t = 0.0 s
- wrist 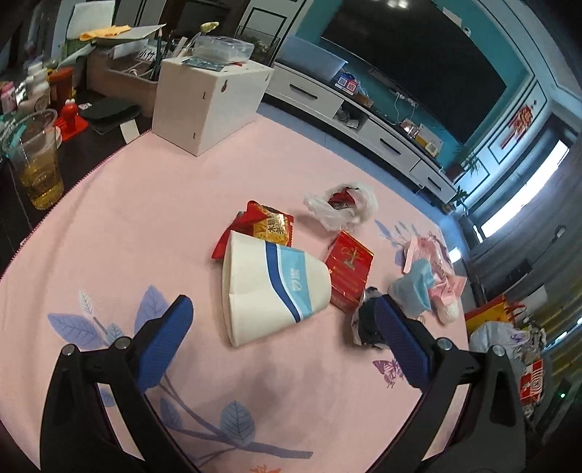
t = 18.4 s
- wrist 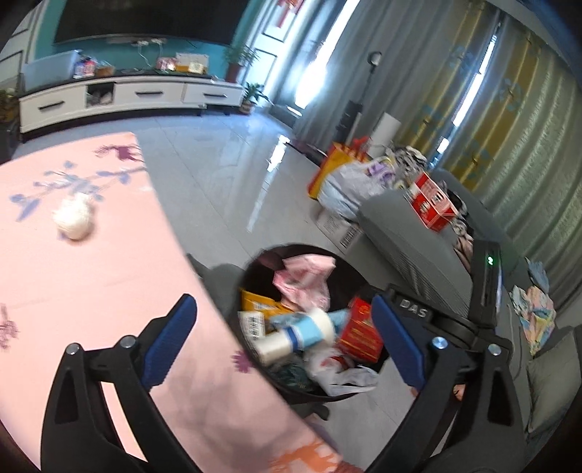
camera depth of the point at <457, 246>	657 mm
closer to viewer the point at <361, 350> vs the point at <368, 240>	the point at <361, 350>
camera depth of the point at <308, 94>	2324 mm
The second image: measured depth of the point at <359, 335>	217 mm
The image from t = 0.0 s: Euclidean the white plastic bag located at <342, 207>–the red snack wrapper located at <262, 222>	116 mm
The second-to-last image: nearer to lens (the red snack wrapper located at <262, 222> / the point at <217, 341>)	the point at <217, 341>
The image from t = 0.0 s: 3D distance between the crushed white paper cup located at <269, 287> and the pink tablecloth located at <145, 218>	141 mm
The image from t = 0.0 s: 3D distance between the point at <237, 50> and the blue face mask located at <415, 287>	390 mm
